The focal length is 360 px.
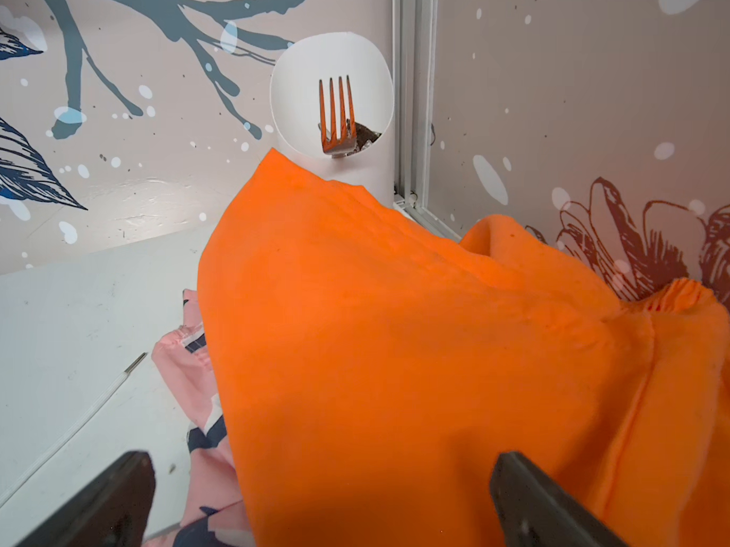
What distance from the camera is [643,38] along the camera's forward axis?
0.256m

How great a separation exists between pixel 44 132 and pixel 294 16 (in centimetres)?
32.2

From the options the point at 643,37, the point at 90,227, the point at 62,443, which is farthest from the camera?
the point at 90,227

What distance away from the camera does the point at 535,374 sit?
0.515ft

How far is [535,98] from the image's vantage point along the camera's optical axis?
1.103ft

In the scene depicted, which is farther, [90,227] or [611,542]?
[90,227]

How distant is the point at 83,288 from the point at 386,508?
38.0 centimetres

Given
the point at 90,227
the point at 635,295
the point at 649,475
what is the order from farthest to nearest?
the point at 90,227 > the point at 635,295 > the point at 649,475

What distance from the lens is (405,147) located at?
1.712 feet

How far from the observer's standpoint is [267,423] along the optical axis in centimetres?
15.9

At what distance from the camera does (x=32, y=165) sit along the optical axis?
0.373 metres

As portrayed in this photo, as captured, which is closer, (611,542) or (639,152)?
(611,542)

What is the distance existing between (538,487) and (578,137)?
303 millimetres

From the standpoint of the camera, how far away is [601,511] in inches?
4.41

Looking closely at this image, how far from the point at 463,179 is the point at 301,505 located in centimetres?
38.8

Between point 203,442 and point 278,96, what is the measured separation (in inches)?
11.37

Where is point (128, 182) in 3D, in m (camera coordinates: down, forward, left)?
(-0.111, 0.423, 0.307)

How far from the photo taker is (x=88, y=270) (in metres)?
0.371

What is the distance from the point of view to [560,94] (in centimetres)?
31.6

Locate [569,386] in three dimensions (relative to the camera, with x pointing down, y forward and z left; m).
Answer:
(0.041, 0.151, -0.078)

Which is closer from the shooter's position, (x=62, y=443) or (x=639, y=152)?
(x=62, y=443)

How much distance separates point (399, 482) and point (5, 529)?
0.228 m

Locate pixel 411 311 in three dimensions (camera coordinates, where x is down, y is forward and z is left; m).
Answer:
(0.017, 0.183, -0.022)
